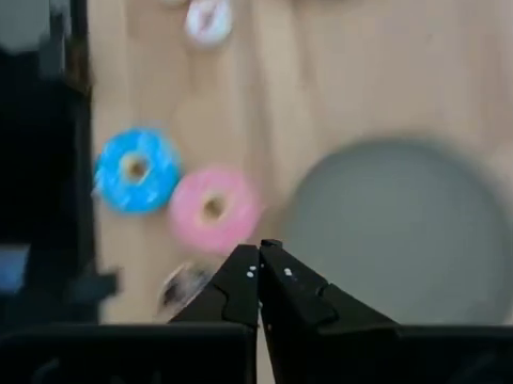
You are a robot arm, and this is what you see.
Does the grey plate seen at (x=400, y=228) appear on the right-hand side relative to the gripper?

yes

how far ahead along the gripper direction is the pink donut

That'd be 0.201 metres.

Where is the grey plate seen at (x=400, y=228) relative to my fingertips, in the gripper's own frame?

Shift 0.150 metres to the right, 0.083 metres down and 0.185 metres forward.

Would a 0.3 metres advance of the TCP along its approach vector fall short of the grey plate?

no

